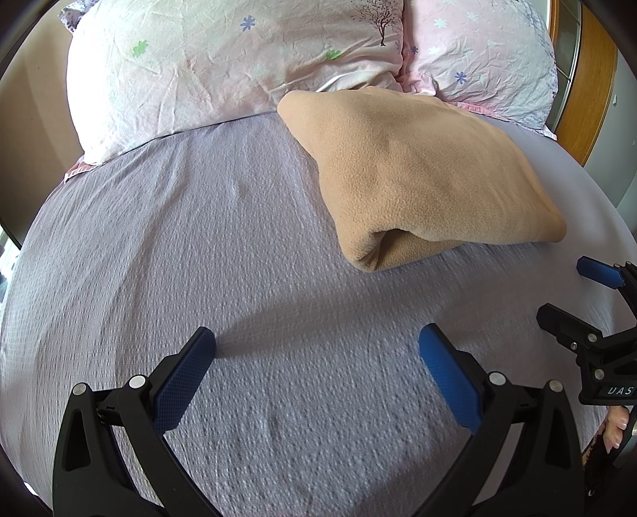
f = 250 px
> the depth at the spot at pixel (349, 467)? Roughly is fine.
8 cm
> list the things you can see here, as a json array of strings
["bed with a greyish-lilac sheet", "folded tan blanket", "pillow with a tree and leaf print", "pink pillow with a floral print", "black gripper fingers with blue pads", "part of a person's hand"]
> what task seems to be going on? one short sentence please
it looks like a blanket is being folded or tidied on a bed with grippers.
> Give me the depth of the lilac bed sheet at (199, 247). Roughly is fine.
15 cm
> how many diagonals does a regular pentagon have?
five diagonals
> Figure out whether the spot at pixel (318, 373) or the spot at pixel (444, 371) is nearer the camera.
the spot at pixel (444, 371)
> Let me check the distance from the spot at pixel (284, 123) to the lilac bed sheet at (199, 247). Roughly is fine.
19 cm
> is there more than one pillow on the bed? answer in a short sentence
yes, there are two pillows at the head of the bed.
